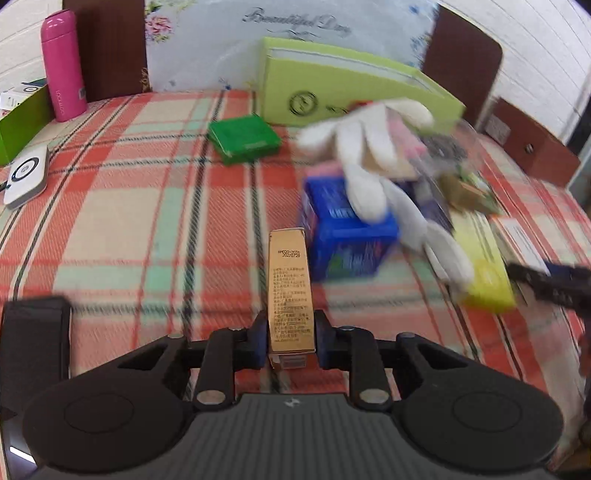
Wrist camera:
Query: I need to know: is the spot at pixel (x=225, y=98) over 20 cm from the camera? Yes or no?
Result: yes
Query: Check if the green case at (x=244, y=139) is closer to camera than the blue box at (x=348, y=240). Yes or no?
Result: no
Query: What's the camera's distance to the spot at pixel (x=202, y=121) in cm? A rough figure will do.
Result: 31
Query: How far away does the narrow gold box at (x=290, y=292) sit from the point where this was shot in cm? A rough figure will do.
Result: 13
